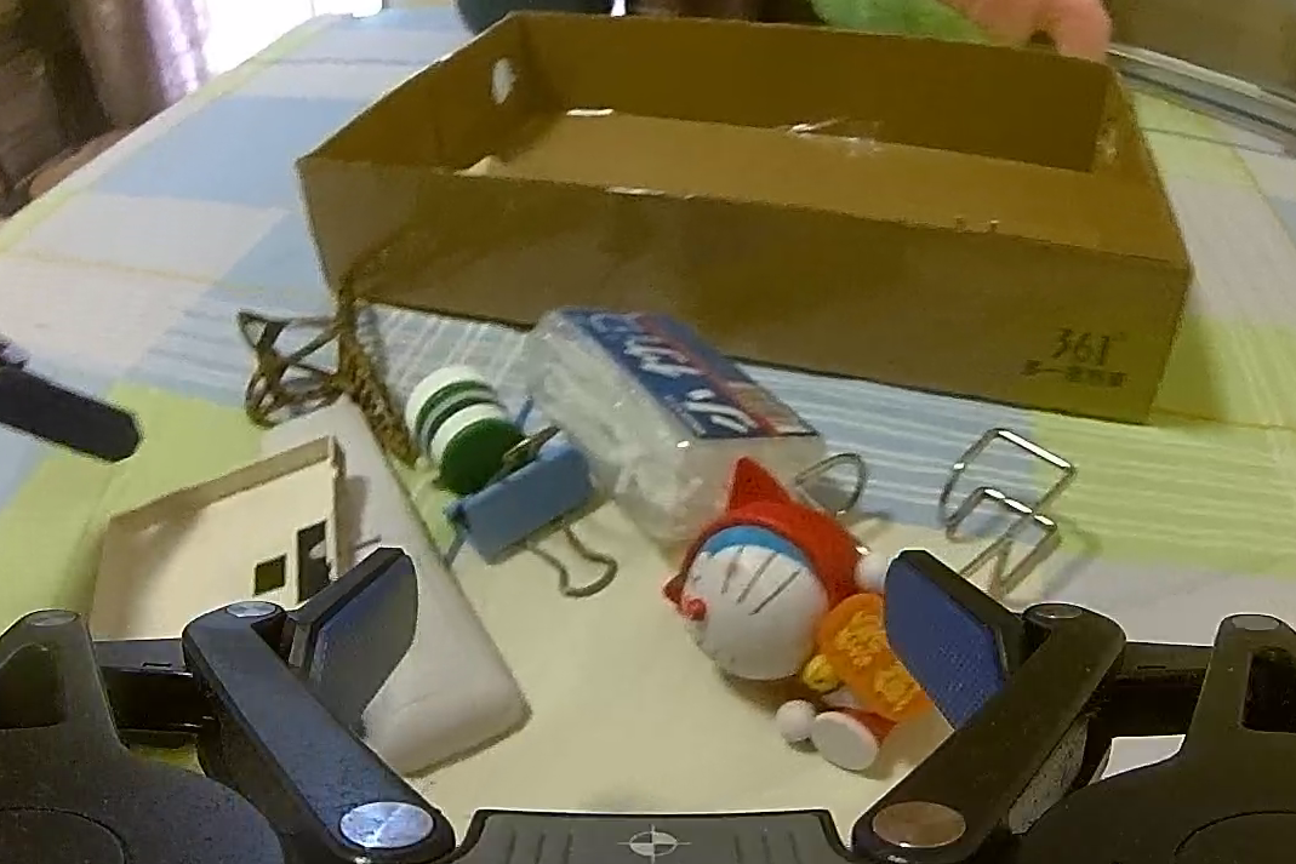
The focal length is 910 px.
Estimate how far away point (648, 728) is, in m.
0.213
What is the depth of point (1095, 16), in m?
0.497
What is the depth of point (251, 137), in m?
0.530
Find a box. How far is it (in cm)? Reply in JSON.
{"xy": [569, 139], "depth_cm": 49.8}
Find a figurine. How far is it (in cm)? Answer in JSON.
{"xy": [777, 594], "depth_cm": 19.9}
